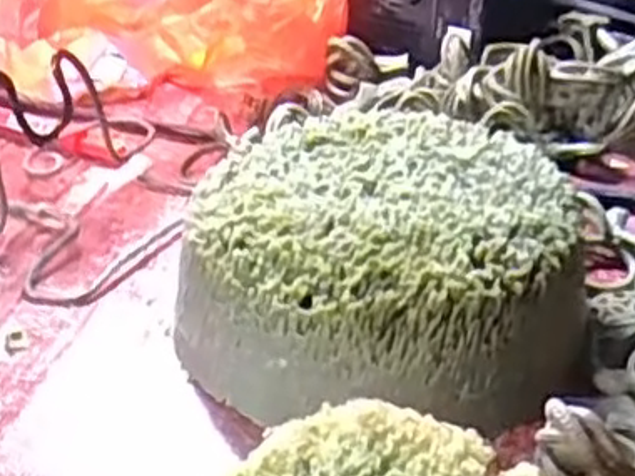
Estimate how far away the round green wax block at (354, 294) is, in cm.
27.7
